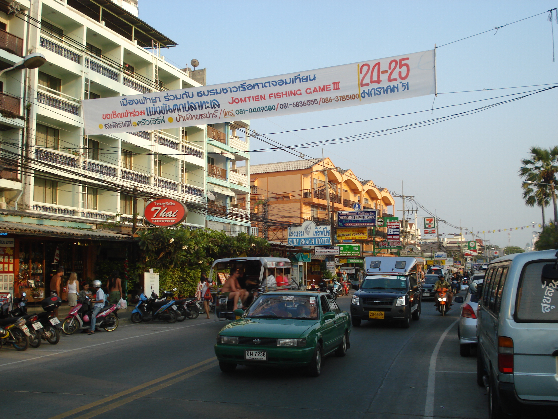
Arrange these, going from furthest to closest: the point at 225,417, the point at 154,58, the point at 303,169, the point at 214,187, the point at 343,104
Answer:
the point at 303,169, the point at 214,187, the point at 154,58, the point at 343,104, the point at 225,417

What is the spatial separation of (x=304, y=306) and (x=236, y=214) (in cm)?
2596

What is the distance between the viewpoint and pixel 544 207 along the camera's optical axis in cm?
4341

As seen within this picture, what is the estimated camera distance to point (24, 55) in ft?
76.4

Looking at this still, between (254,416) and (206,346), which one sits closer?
(254,416)

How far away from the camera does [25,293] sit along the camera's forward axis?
16516 millimetres

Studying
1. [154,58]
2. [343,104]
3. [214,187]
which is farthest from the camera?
[214,187]

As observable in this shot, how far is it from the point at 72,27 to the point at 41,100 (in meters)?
5.62

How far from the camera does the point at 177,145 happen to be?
34344 millimetres

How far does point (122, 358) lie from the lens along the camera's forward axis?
10.4m

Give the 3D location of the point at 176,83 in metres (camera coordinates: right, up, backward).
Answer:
(-7.58, 9.32, -35.97)

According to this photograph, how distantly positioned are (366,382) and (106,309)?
33.5 ft

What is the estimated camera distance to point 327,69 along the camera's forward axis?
1073 centimetres

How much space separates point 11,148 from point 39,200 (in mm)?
2882

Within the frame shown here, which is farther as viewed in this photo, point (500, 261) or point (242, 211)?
point (242, 211)

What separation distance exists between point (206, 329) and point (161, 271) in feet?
27.1

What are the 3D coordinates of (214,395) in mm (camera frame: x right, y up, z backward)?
(-919, -2653, -6957)

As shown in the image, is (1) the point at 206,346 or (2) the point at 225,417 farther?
(1) the point at 206,346

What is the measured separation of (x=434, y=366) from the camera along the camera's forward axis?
9.54 m

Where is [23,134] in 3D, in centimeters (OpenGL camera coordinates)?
(-1179, 346, -2248)

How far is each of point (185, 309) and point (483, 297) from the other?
43.4ft

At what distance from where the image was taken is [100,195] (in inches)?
1101

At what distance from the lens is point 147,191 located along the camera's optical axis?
3048 centimetres
